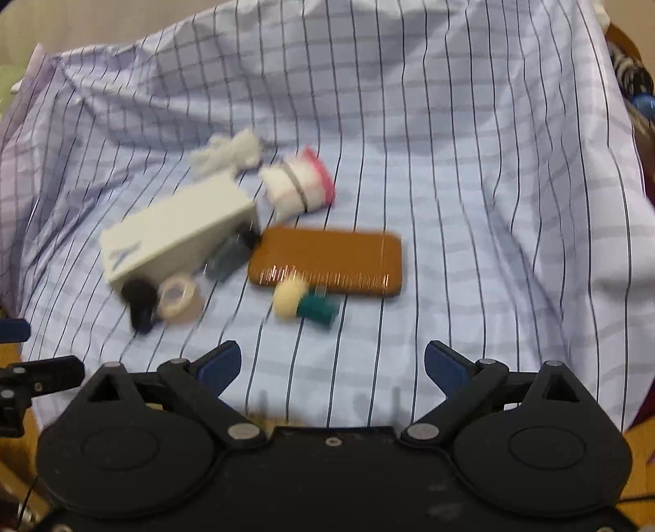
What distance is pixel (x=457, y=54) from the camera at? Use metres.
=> 0.315
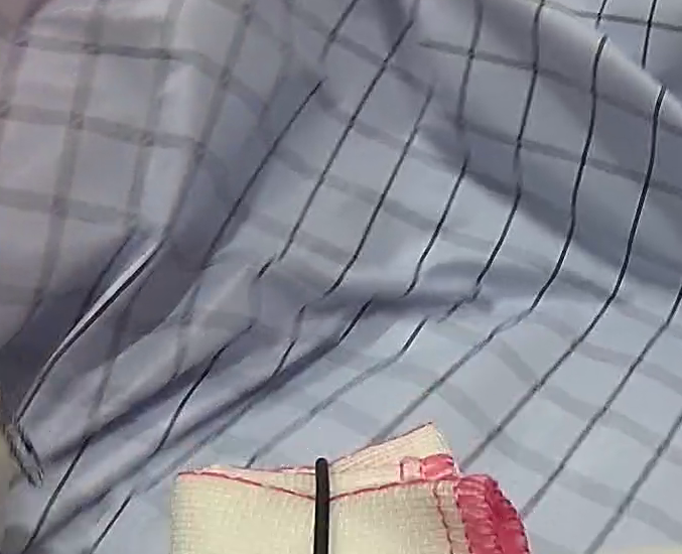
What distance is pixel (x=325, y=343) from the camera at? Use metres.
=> 0.366
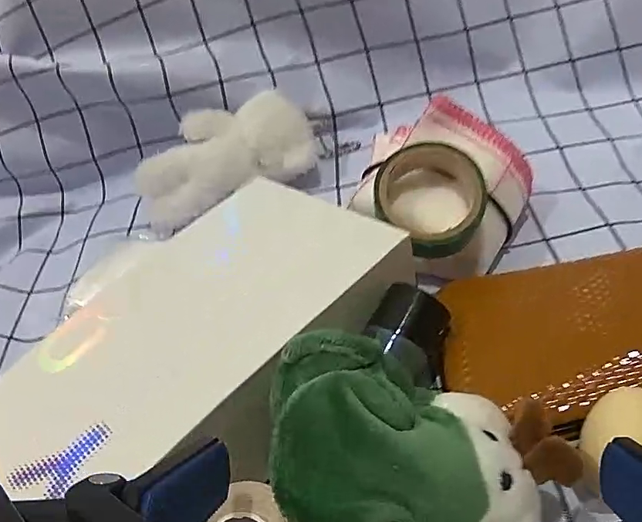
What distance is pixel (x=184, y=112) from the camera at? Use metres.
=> 0.372
